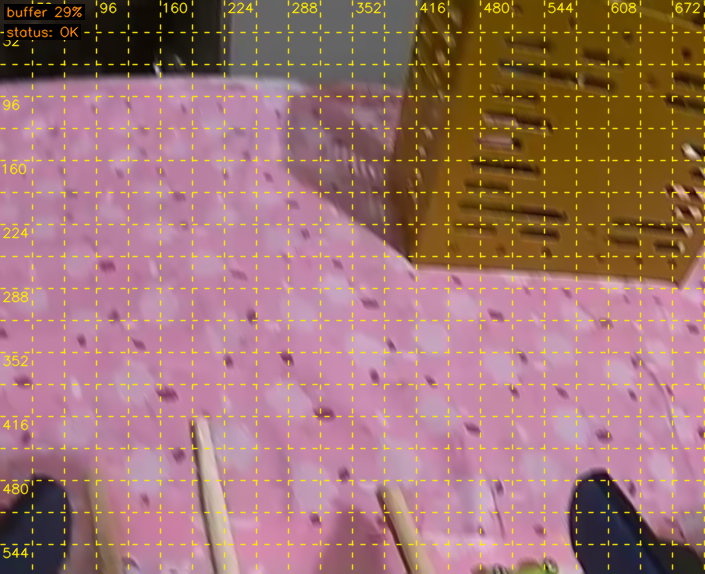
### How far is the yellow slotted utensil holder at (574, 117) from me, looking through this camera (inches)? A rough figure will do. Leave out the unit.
9

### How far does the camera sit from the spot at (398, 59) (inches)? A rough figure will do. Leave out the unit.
49

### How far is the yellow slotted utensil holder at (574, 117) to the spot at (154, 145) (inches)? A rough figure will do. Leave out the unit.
8

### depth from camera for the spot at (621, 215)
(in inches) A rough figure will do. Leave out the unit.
10

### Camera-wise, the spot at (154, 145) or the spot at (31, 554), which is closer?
spot at (31, 554)

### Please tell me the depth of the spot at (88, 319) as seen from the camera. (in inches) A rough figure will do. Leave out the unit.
8

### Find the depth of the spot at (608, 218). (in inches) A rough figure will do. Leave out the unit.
10

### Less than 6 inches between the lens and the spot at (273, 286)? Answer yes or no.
No.

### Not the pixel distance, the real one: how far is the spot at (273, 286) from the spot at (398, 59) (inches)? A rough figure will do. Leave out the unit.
44

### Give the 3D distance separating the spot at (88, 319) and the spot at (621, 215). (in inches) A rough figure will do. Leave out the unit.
9

